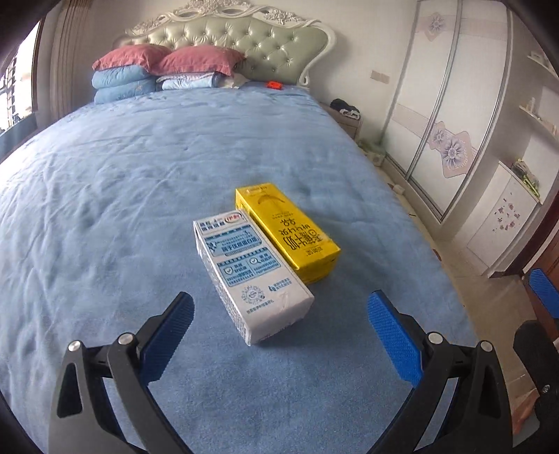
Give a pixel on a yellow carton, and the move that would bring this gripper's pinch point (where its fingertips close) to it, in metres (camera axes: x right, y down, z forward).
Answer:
[288, 232], offset (0.007, -0.036, 0.058)

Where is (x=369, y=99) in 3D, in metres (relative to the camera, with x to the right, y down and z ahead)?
(0.864, -1.320, 1.678)

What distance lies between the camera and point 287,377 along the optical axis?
0.429 ft

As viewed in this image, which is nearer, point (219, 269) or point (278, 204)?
point (219, 269)

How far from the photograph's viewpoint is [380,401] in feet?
0.383

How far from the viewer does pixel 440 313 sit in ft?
0.633

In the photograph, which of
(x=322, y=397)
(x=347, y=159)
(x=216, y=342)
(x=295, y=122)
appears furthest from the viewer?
(x=295, y=122)

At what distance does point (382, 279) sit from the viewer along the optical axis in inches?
8.68

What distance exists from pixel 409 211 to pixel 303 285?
157.3 cm

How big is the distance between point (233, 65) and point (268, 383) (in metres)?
1.634

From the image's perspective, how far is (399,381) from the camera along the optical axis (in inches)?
5.15

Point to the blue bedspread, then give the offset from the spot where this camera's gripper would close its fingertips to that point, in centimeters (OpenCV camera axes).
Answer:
[140,196], offset (-19.9, -8.8, 12.4)

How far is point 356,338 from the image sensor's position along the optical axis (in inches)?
6.38

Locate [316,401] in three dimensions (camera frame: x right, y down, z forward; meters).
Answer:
(0.025, 0.120, 0.118)

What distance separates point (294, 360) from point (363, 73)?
2.230m

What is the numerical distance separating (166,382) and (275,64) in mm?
1966

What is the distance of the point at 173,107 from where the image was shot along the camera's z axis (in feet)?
2.173

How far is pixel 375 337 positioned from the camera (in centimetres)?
16.4

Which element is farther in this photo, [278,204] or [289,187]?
[289,187]

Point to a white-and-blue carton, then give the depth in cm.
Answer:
(250,276), 14.8 cm
